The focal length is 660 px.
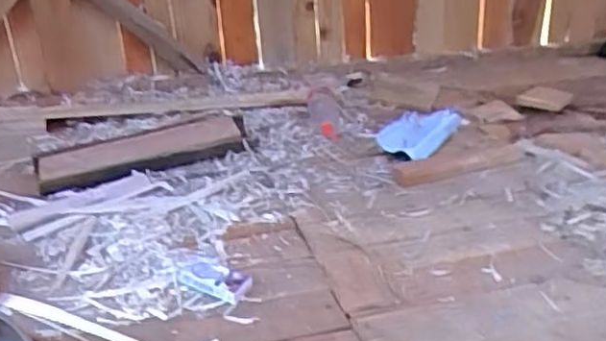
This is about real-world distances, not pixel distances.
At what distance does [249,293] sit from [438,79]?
3.298 ft

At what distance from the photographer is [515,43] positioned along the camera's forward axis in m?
1.895

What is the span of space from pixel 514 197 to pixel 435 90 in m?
0.439

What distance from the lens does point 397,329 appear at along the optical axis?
883mm

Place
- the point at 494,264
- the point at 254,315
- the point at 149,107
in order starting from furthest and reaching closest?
the point at 149,107
the point at 494,264
the point at 254,315

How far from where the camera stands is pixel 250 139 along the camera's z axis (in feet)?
4.409

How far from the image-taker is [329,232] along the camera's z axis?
108.9 cm

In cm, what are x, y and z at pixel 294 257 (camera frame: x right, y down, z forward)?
(-1.4, 13.8, 102.5)

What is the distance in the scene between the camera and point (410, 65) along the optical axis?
1.750 m

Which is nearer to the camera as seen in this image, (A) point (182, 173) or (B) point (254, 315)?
(B) point (254, 315)

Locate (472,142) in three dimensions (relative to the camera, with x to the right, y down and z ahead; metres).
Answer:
(0.348, -0.057, 1.372)

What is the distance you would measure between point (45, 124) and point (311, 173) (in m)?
0.566

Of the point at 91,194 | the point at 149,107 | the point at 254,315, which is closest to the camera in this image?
the point at 254,315

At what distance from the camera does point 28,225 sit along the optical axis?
1062mm

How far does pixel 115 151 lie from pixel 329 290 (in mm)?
556

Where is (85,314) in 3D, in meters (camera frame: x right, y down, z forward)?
(-0.299, 0.198, 0.887)

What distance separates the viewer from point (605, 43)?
1951mm

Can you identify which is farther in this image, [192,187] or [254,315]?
[192,187]

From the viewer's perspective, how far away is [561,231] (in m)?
1.105

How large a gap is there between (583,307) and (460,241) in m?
0.214

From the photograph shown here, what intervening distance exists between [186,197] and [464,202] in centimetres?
49.6

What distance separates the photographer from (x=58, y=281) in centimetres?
95.7
